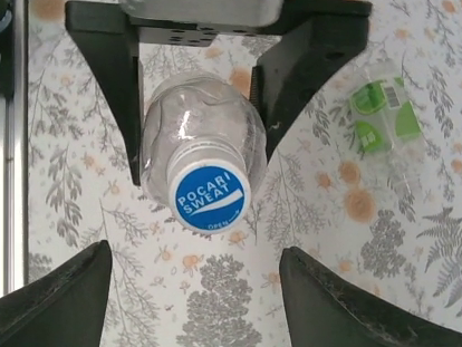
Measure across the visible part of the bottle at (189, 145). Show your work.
Actual span ≈ 6.4 cm
Opposite edges: (144, 124), (261, 180)
Span in pixels = sqrt((261 - 144)^2 + (180 - 124)^2) = 130 px
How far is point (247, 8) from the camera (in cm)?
11.0
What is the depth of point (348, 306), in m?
0.09
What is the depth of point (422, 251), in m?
0.54
